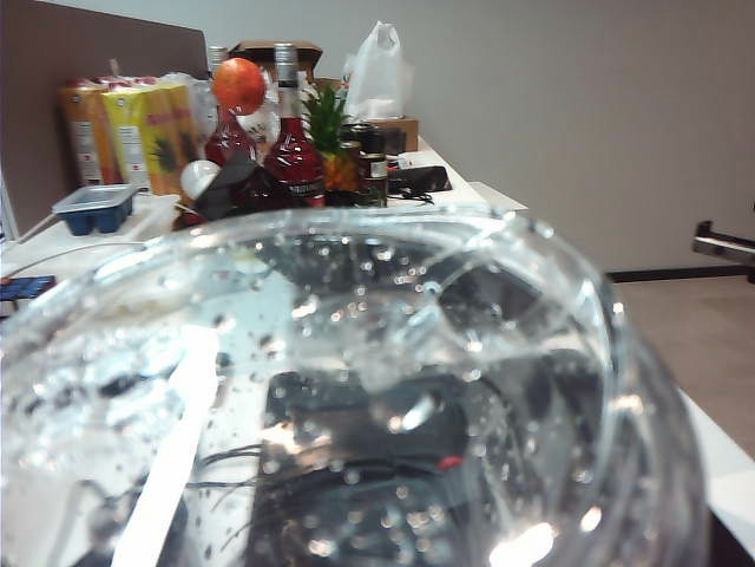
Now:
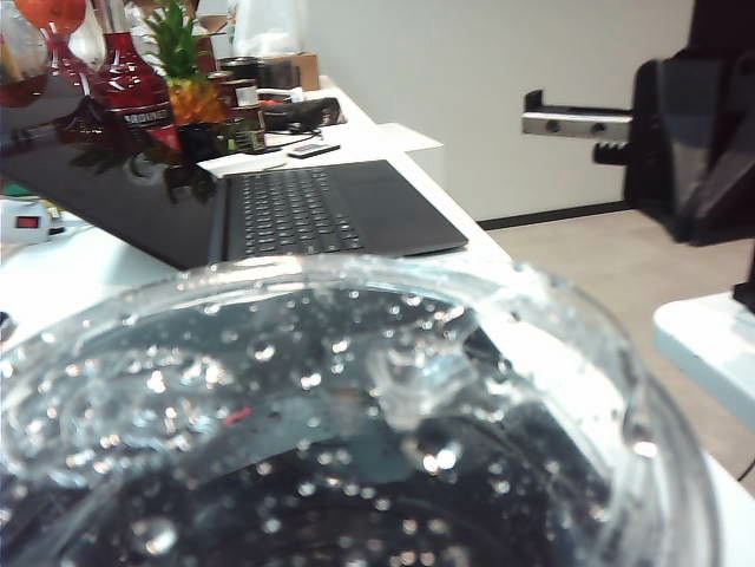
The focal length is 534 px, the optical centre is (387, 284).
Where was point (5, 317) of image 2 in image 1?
[227, 362]
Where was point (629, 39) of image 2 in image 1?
[712, 115]
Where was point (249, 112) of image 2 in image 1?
[378, 182]
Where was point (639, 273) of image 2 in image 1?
[712, 344]
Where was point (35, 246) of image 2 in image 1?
[223, 293]
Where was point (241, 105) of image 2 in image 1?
[373, 177]
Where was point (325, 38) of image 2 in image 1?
[420, 100]
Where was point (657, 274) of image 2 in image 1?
[730, 347]
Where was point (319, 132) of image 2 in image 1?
[430, 199]
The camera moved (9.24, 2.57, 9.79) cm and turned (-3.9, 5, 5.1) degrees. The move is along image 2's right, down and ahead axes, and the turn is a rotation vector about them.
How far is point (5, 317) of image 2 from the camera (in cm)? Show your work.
In image 1: (227, 362)
Lens distortion: small
Without the rotation = (227, 362) rotated by (3.9, -5, -5.1) degrees = (183, 343)
Disparity in x = 183 - 5 = 178 px
Pixels from centre = 183 - 387 = -204 px
Depth = (focal length × move right - pixels from centre × move ahead) / disparity = (534 × 9.24 - (-204) × 9.79) / 178 = (4934.16 - (-1997.16)) / 178 = 6931.32 / 178 = 38.9 cm
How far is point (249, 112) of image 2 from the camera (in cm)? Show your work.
In image 1: (378, 182)
Lens distortion: small
Without the rotation = (378, 182) rotated by (3.9, -5, -5.1) degrees = (320, 146)
Disparity in x = 320 - 249 = 71 px
Pixels from centre = 320 - 387 = -67 px
Depth = (focal length × move right - pixels from centre × move ahead) / disparity = (534 × 9.24 - (-67) × 9.79) / 71 = (4934.16 - (-655.93)) / 71 = 5590.09 / 71 = 78.7 cm
